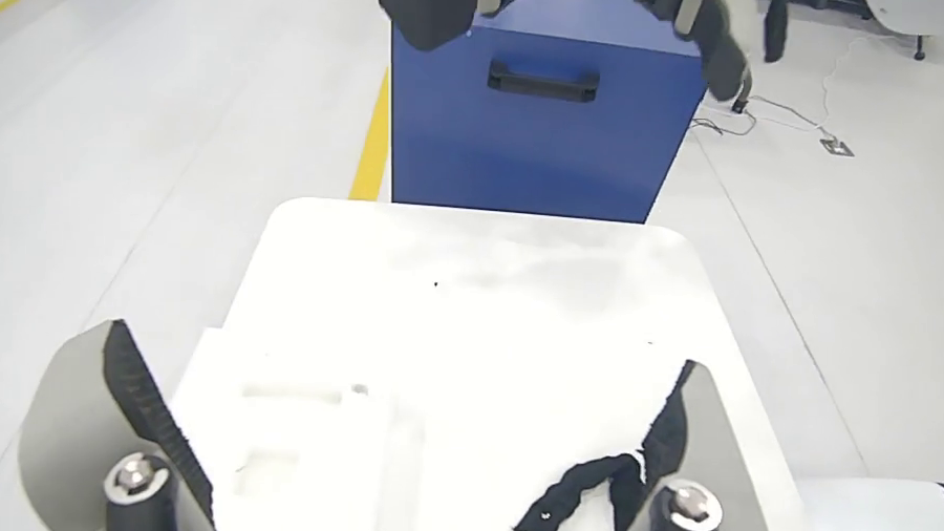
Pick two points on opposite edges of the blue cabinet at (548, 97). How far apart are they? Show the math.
Real size ≈ 40.5 cm
Opposite edges: (391, 83), (694, 110)
Size in pixels = sqrt((694 - 391)^2 + (110 - 83)^2) = 304 px
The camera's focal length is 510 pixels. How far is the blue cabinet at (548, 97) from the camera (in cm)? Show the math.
Depth = focal length * real size / size in pixels = 510 * 40.5 / 304 = 67.9 cm
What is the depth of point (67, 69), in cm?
231.5
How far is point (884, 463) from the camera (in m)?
1.205
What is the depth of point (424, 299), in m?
0.614
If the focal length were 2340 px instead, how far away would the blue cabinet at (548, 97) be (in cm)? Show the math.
Depth = focal length * real size / size in pixels = 2340 * 40.5 / 304 = 311.7 cm
